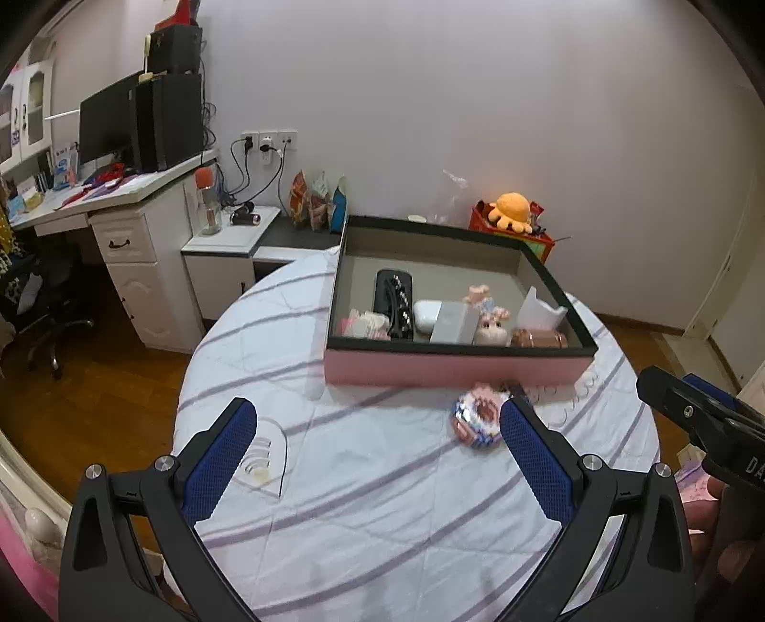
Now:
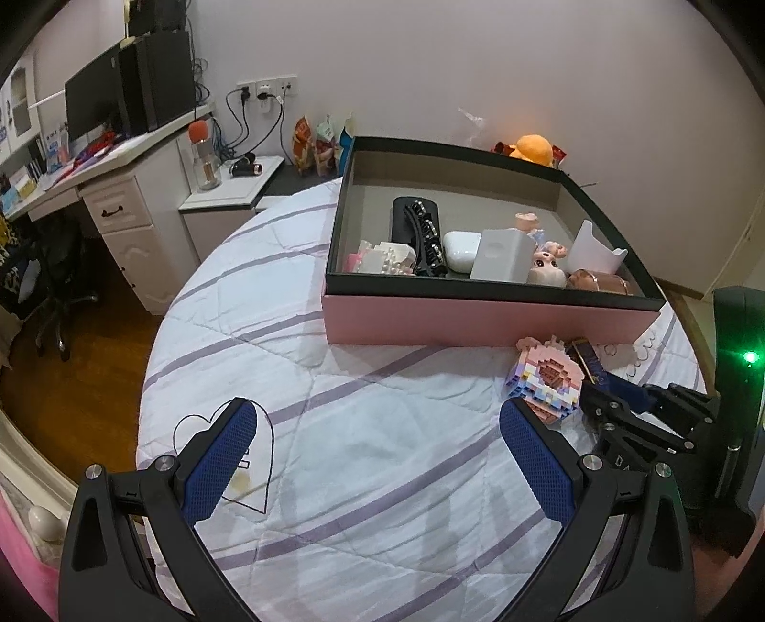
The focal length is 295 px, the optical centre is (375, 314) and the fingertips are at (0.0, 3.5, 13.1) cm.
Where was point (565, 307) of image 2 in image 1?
[504, 359]
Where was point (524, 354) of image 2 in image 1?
[468, 395]
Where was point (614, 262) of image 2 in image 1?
[554, 320]
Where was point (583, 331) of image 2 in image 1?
[518, 377]
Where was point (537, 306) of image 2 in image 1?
[480, 359]
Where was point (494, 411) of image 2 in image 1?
[444, 434]
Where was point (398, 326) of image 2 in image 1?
[376, 373]
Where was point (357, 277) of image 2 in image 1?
[347, 339]
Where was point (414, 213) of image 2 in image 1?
[392, 286]
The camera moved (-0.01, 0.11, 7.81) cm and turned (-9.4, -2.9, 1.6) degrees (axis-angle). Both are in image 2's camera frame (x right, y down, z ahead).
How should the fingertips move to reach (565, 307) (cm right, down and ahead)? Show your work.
Match in image 1: (504, 359)
Lens distortion: too large to triangulate
Depth by eye ≈ 16.3 cm
Right of the camera ≈ 12.4 cm
Down from the camera ≈ -0.5 cm
Offset = (right, down, depth) - fingertips = (12.4, -0.5, 16.3) - (0.0, 3.5, 13.1) = (12.4, -4.0, 3.2) cm
Between the fingers? no
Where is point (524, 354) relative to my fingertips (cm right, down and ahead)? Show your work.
Match in image 1: (468, 395)
Lens distortion: too large to triangulate
Depth by eye ≈ 17.0 cm
Right of the camera ≈ 9.5 cm
Down from the camera ≈ 2.5 cm
Offset = (right, down, depth) - fingertips = (9.5, 2.5, 17.0) - (0.0, 3.5, 13.1) = (9.5, -1.0, 3.9) cm
Between the fingers? no
